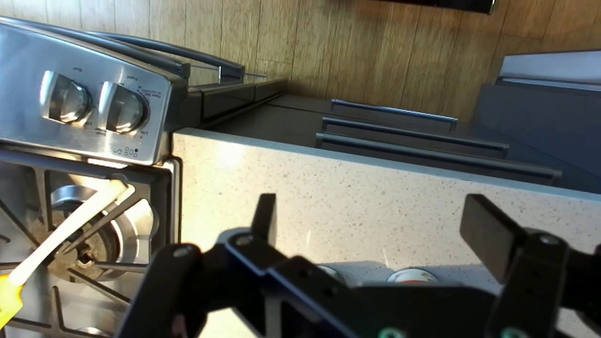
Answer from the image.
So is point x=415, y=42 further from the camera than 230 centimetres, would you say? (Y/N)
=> N
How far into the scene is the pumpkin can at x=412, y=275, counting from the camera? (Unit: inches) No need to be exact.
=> The pumpkin can at x=412, y=275 lies at roughly 16 inches from the camera.
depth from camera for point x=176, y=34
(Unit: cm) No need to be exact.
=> Along the camera's viewing axis, point x=176, y=34 is 124 centimetres out.
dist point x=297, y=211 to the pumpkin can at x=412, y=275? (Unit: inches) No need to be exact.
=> Point x=297, y=211 and the pumpkin can at x=412, y=275 sit about 6 inches from each other.
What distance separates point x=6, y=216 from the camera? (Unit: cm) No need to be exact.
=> The estimated depth of point x=6, y=216 from the camera is 43 centimetres.
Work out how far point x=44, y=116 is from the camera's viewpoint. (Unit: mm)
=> In camera coordinates, point x=44, y=116 has a depth of 393 millimetres.
